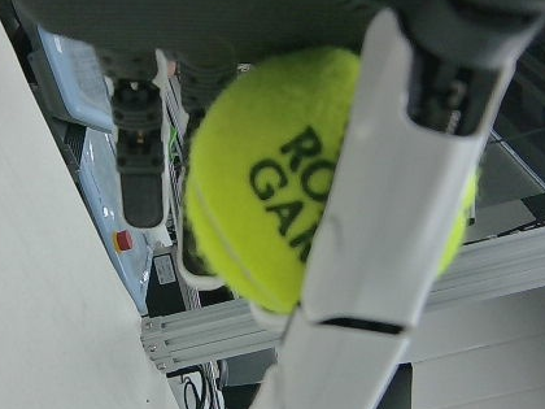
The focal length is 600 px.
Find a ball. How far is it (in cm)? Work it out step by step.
Pixel: (267, 139)
Opposite edges: (228, 283), (292, 54)
Size in pixels = √((292 − 228)² + (283 − 54)²) = 238 px
Actual size ≈ 4.0 cm
Distance from the camera = focal length × actual size ÷ size in pixels = 600 × 4.0 ÷ 238 = 10.1 cm
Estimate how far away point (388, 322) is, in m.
0.08
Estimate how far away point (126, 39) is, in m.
0.09
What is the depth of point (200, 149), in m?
0.10
